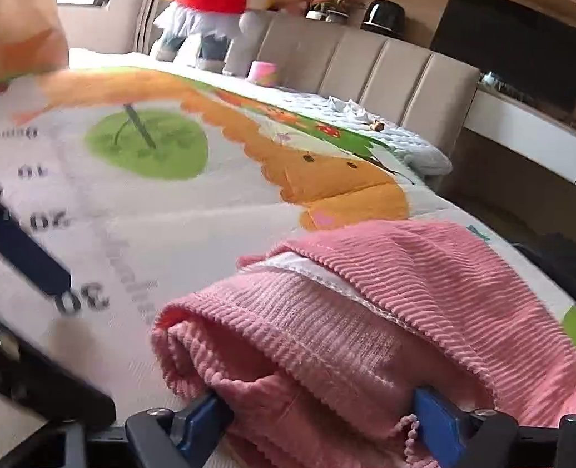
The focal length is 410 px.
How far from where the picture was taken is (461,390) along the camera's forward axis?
14.1cm

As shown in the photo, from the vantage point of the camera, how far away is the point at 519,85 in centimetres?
146.3

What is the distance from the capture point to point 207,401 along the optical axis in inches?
4.68

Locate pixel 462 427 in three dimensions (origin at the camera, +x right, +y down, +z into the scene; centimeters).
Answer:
(4.2, 4.6, 8.7)

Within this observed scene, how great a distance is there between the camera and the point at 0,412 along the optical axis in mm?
131

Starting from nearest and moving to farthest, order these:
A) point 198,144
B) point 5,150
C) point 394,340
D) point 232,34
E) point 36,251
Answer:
point 394,340 → point 36,251 → point 5,150 → point 198,144 → point 232,34

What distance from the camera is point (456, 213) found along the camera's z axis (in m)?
0.510

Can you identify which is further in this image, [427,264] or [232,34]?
[232,34]

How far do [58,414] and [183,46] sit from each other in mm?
2119

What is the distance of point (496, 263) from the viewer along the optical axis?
22.8cm

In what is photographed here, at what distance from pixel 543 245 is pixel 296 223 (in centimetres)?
94.1

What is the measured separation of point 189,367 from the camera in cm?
16.1

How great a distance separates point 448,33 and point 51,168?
1.744 meters

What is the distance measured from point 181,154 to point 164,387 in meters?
0.300

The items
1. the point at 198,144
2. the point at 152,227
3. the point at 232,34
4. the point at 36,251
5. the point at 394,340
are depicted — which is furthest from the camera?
the point at 232,34

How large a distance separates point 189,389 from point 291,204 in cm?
26.0

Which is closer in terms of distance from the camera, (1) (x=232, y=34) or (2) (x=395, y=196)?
(2) (x=395, y=196)

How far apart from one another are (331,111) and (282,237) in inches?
40.55

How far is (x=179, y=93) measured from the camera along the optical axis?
532mm

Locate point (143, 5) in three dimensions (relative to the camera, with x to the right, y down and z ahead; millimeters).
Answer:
(-916, -1455, 2215)

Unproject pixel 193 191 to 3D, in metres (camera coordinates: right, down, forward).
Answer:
(-0.085, -0.039, 0.366)

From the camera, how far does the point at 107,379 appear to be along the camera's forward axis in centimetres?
16.3
